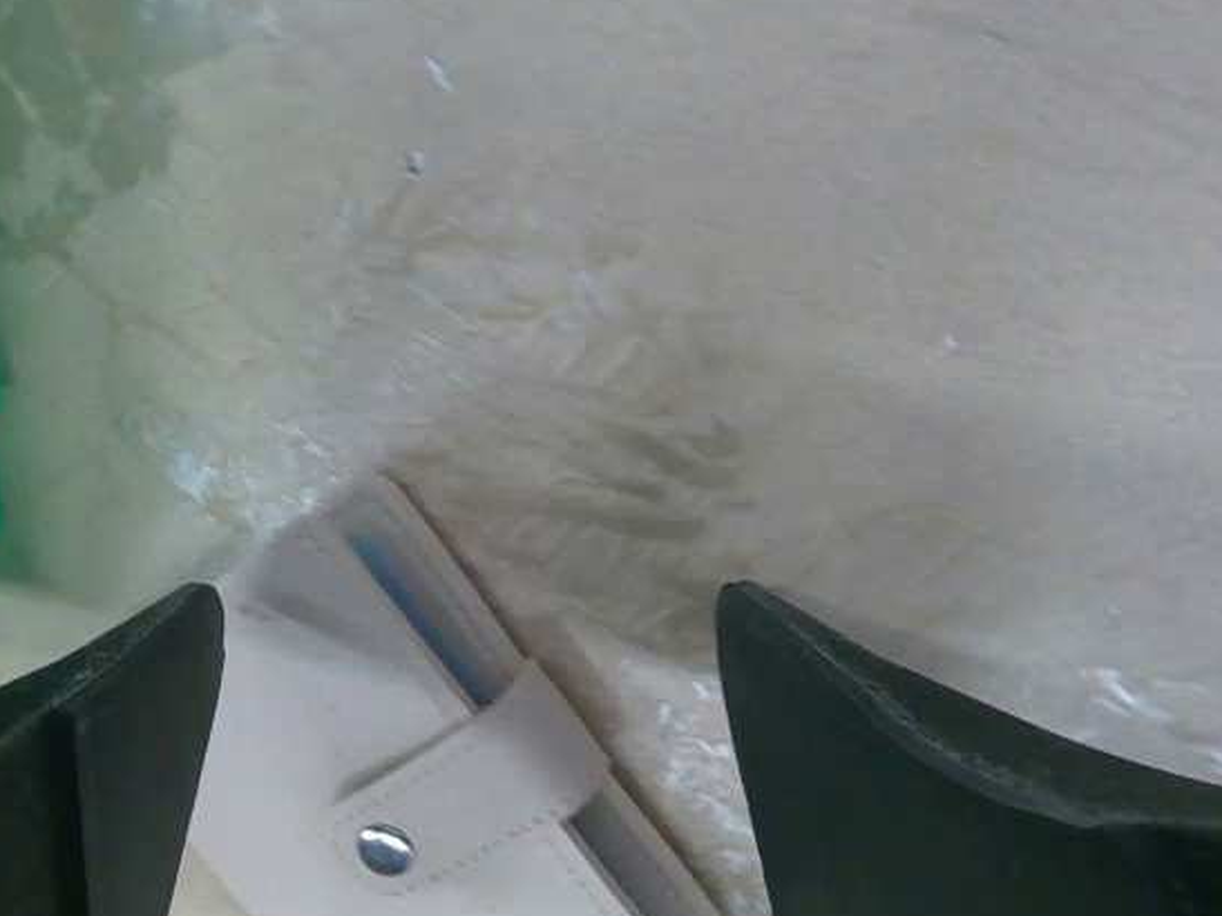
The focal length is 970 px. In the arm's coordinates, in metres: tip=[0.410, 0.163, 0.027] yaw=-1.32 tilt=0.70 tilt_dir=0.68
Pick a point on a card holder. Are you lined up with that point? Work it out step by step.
Card holder: pixel (452, 843)
Going straight down, the gripper lands at: (500, 567)
Offset right in the image ≈ -0.001 m
Offset up in the image ≈ -0.042 m
Image right, in the arm's axes = (cos(yaw), sin(yaw)) = (cos(-1.32), sin(-1.32)) = (0.248, -0.969)
Image up, in the arm's axes = (-sin(yaw), cos(yaw)) = (0.969, 0.248)
Move = offset right × image right + offset up × image up = -0.001 × (0.248, -0.969) + (-0.042) × (0.969, 0.248) = (-0.041, -0.009) m
Target = tip + move = (0.410, 0.163) + (-0.041, -0.009) = (0.369, 0.154) m
Distance to move = √((-0.041)² + (-0.009)²) = 0.042 m
Lined up (within 0.02 m)? 0.042 ≥ 0.02, so no
